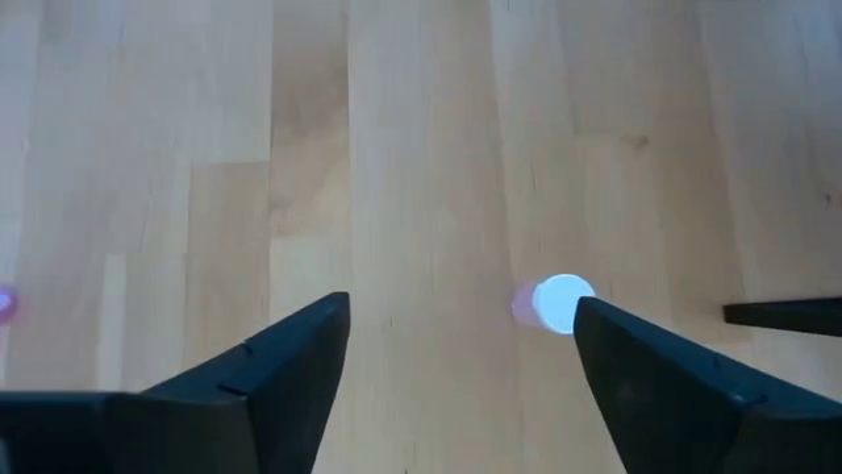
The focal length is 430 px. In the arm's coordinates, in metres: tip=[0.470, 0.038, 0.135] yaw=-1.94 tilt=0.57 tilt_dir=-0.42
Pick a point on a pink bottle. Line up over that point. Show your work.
Pink bottle: at (7, 290)
Where the gripper would land: (436, 328)
Gap right in the picture ≈ -0.240 m
Gap up in the picture ≈ 0.021 m
Picture right, in the arm's axes = (cos(yaw), sin(yaw)) = (cos(-1.94), sin(-1.94)) = (-0.361, -0.933)
Picture up, in the arm's axes = (-sin(yaw), cos(yaw)) = (0.933, -0.361)
Move = gap right × picture right + gap up × picture up = -0.240 × (-0.361, -0.933) + 0.021 × (0.933, -0.361) = (0.106, 0.216) m
Goal = tip + move = (0.470, 0.038) + (0.106, 0.216) = (0.576, 0.254) m
Distance to move = √(0.106² + 0.216²) = 0.241 m
Lined up to begin with (within 0.02 m)? 0.241 ≥ 0.02, so no
